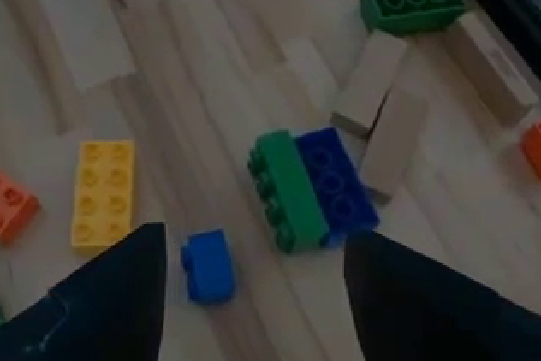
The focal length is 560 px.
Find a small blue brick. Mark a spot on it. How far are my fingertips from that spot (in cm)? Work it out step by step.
Where the fingertips would meet: at (263, 246), depth ~ 10.9 cm
Small blue brick: at (208, 266), depth ~ 28.4 cm
Ahead = object depth - fingertip depth = 28.4 - 10.9 = 17.5 cm
Right of the fingertips ~ -1.1 cm
Down from the fingertips ~ 4.0 cm
Total distance = sqrt(ahead**2 + right**2 + down**2) = sqrt(17.5**2 + (-1.1)**2 + 4.0**2) = 18.0 cm
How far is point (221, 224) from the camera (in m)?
0.327
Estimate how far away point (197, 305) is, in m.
0.306
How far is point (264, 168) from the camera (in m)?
0.315
